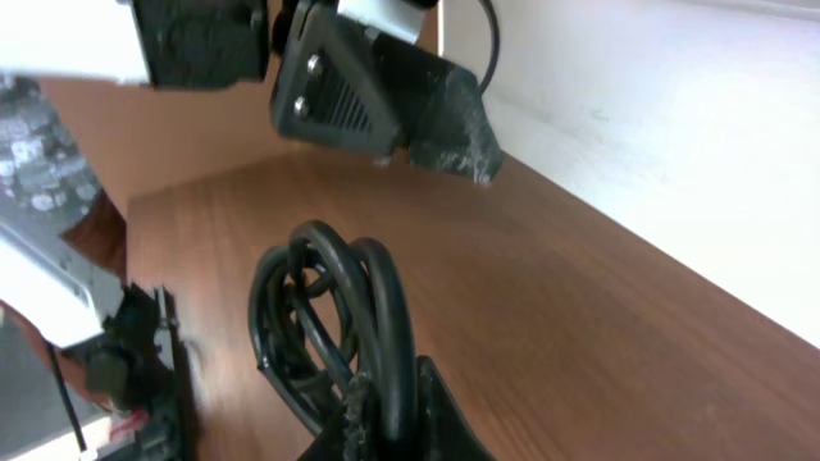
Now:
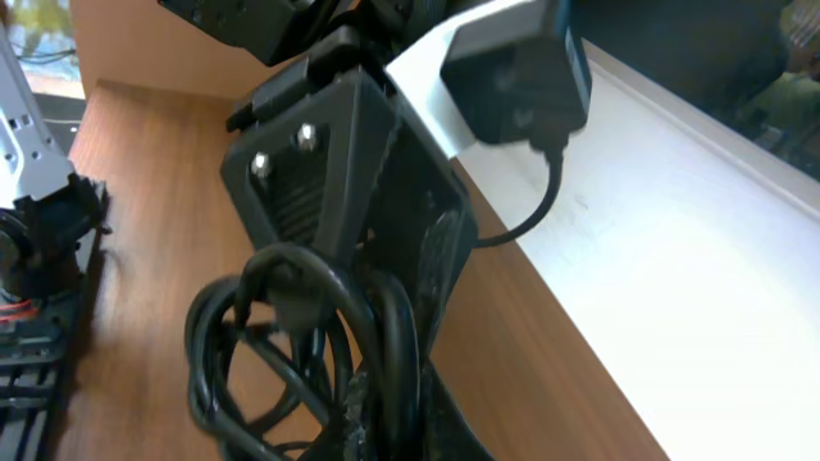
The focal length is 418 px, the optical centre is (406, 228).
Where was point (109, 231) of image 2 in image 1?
[178, 325]
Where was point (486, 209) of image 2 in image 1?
[512, 164]
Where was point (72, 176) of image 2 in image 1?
[125, 286]
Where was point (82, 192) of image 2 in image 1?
[137, 297]
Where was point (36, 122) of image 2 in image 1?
[76, 256]
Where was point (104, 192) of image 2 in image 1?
[165, 294]
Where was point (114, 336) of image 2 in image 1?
[217, 414]
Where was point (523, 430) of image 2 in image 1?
[627, 365]
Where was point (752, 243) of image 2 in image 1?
[801, 81]
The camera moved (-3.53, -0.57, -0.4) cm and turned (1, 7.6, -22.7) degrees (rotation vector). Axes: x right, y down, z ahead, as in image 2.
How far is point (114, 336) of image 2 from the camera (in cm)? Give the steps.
In image 1: (217, 414)
Lens distortion: small
Without the rotation = (217, 414) rotated by (-1, -7.6, 22.7) degrees = (79, 332)
Disparity in x = 79 - 114 = -35 px
Pixels from centre = 79 - 406 = -327 px
Depth = (focal length × move right - pixels from centre × move ahead) / disparity = (418 × (-3.53) - (-327) × (-0.4)) / (-35) = (-1475.54 - 130.8) / (-35) = -1606.34 / (-35) = 45.9 cm
